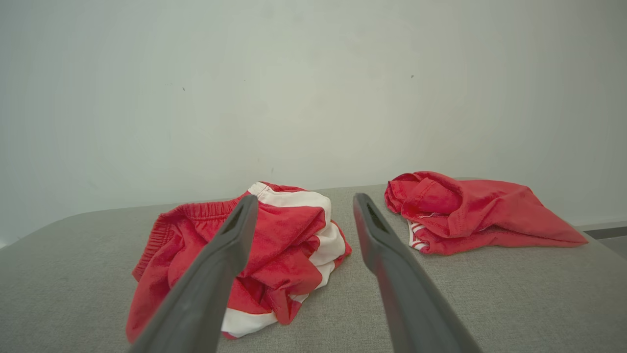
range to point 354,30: 534 mm.
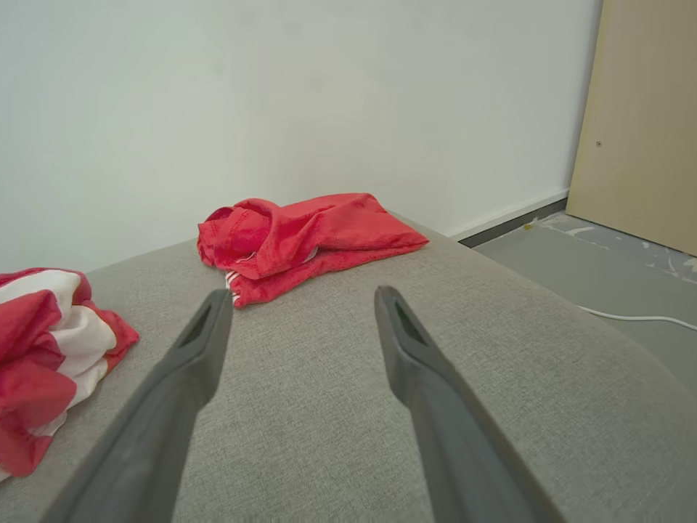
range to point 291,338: 274 mm.
